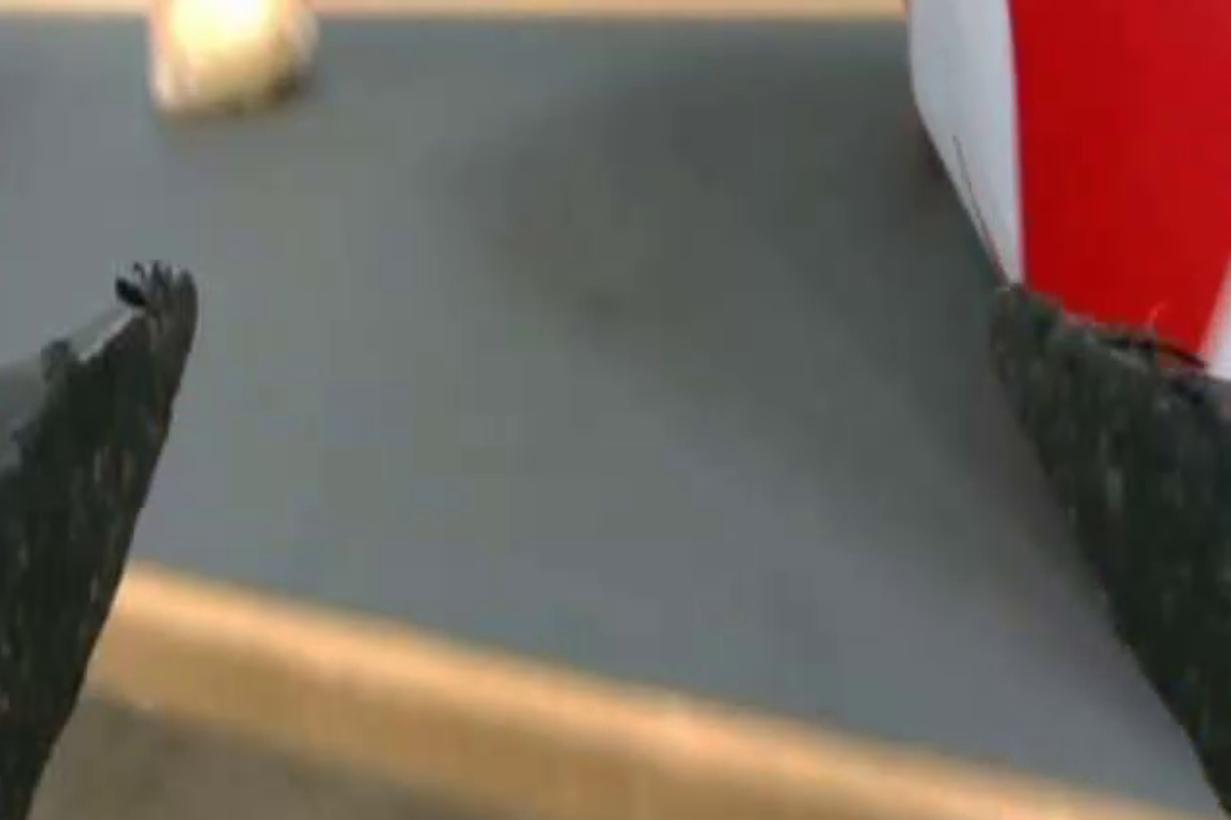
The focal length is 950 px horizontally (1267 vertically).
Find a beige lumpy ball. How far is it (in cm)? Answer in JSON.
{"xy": [231, 31], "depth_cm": 46.2}
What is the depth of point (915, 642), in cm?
20.9
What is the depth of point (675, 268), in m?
0.332
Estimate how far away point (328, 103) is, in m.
0.490
